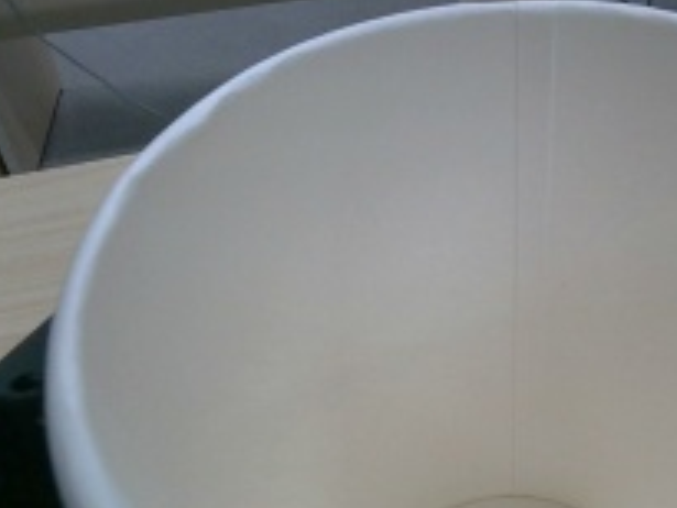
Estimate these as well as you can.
The distance from the camera to the cup at x=569, y=324 exceeds that to point x=279, y=183 by 0.042 metres.
Point x=632, y=44 sits 0.101 metres from the camera.
The distance of point x=272, y=18 from the cup at x=569, y=324 is about 1.853 metres.
The camera is separated from point x=424, y=463 by 0.165 metres.
Of point x=454, y=84 and point x=272, y=18, the shallower in depth is point x=454, y=84.
